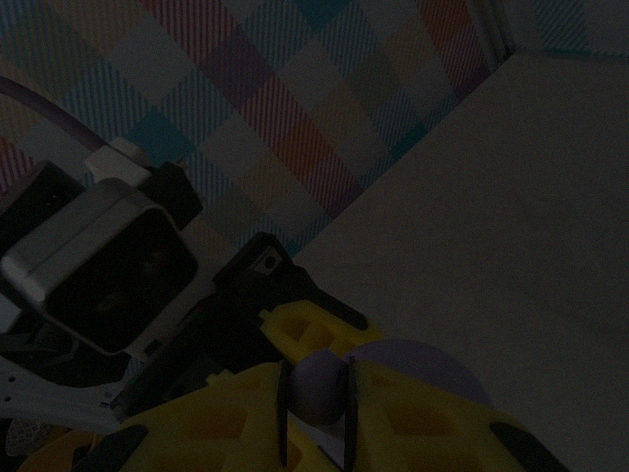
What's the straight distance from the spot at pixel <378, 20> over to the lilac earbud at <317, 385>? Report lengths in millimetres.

I get 697 millimetres.

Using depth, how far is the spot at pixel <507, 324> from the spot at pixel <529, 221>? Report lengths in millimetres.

roughly 141 millimetres

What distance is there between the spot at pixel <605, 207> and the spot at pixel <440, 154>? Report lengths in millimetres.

About 267 millimetres.

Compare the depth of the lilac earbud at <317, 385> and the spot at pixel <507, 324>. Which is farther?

The spot at pixel <507, 324> is the more distant one.

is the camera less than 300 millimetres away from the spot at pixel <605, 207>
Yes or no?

No.

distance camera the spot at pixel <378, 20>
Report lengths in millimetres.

The depth is 644 millimetres.

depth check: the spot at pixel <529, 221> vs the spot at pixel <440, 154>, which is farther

The spot at pixel <440, 154>, I'd say.

